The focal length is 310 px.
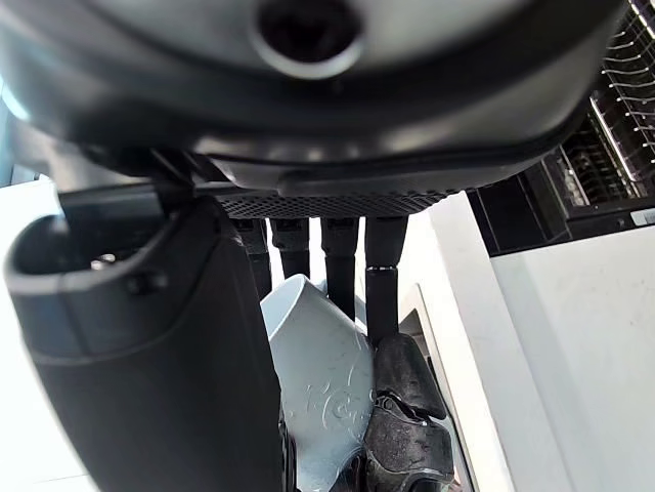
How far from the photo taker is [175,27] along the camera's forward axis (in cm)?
4.0

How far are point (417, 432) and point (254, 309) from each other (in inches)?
2.55

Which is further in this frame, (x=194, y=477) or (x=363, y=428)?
(x=363, y=428)

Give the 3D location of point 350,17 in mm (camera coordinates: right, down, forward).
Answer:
(3, -31, 40)

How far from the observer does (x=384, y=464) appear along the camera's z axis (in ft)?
0.29

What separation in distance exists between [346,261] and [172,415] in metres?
0.11

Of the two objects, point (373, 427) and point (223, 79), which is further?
point (373, 427)

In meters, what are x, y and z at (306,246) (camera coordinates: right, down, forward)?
(-0.010, -0.005, 0.146)

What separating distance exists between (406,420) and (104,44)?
0.11 meters

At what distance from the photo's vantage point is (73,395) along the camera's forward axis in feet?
0.14

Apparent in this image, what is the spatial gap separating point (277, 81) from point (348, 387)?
88 millimetres

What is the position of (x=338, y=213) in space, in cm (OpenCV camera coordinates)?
(0.3, -1.3, 9.5)

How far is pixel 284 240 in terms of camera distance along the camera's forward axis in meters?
0.14

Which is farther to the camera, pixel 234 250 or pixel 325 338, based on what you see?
pixel 325 338

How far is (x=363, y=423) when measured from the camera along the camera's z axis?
0.10 metres

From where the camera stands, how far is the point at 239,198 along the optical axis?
0.08 metres

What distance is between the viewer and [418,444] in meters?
0.09

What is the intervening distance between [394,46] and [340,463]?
0.338 feet

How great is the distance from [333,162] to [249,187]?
18 millimetres

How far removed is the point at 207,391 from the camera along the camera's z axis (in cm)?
5.2

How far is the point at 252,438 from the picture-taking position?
62 mm
